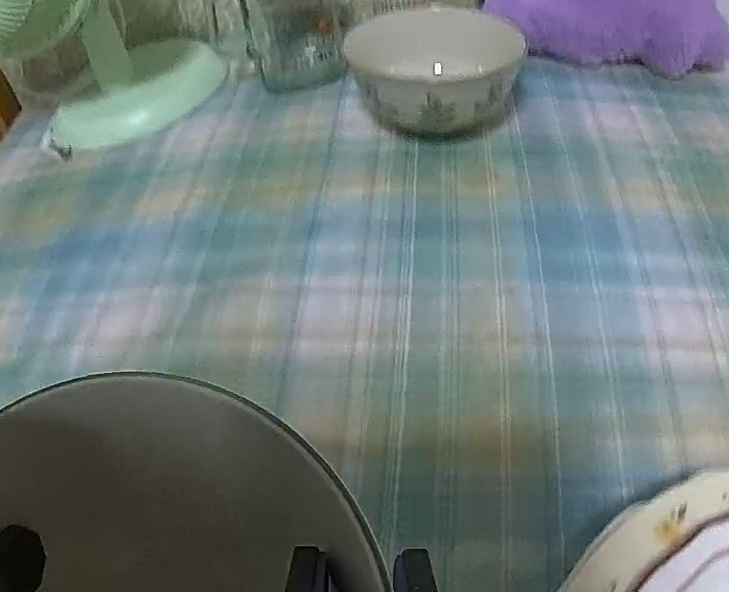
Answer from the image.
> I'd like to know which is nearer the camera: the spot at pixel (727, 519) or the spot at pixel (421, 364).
The spot at pixel (727, 519).
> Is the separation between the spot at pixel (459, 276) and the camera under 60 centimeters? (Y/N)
Y.
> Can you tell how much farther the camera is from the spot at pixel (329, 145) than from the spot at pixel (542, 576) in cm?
About 21 centimeters.
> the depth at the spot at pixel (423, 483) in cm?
About 27 centimeters.
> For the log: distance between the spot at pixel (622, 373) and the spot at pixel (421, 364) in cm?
About 10 centimeters.
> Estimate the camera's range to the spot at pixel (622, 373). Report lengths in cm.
About 29 centimeters.
